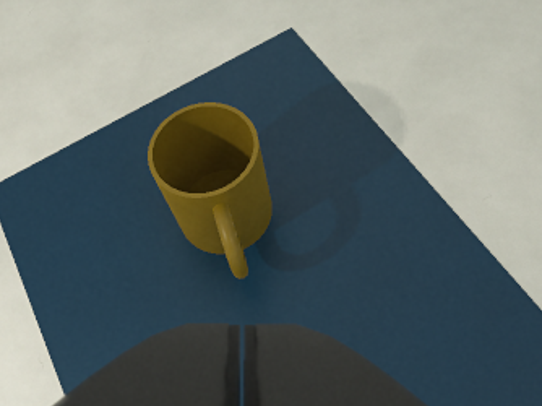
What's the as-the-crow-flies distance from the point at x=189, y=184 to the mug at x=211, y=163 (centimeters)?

2.3cm

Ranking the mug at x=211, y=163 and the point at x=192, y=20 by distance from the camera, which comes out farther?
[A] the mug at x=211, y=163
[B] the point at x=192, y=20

[B] the point at x=192, y=20

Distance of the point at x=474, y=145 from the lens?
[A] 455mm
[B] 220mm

[A] 455mm

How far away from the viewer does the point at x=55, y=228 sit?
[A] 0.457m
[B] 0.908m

[A] 0.457m

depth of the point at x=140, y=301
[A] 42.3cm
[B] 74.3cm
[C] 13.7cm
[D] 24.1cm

[A] 42.3cm

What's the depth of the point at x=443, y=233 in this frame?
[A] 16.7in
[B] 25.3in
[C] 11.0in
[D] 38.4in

[A] 16.7in

